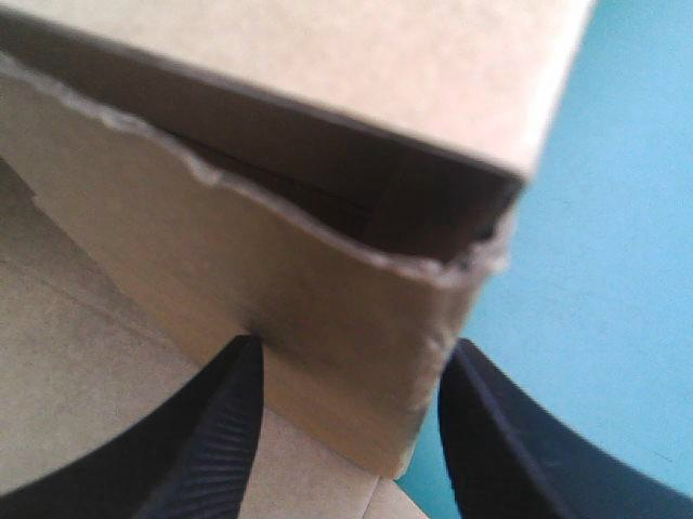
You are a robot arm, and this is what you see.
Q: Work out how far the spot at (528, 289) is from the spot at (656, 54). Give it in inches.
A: roughly 5.9 inches
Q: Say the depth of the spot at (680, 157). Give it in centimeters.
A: roughly 25.7 centimeters
